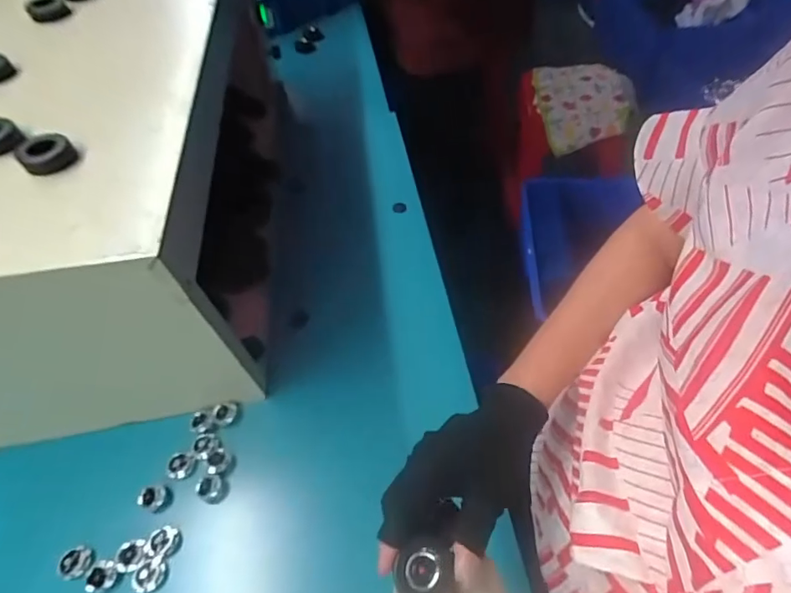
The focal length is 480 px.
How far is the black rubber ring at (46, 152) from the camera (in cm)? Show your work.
Opposite edges: (14, 154), (79, 154)
Real size ~ 5.4 cm
Apparent size = 79 - 14 = 65 px
Distance = focal length * real size / apparent size = 480 * 5.4 / 65 = 39.9 cm
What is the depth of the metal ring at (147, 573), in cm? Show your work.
Opposite edges: (133, 590), (167, 561)
Real size ~ 4.1 cm
Apparent size = sqrt((167 - 133)**2 + (590 - 561)**2) = 45 px
Distance = focal length * real size / apparent size = 480 * 4.1 / 45 = 43.7 cm
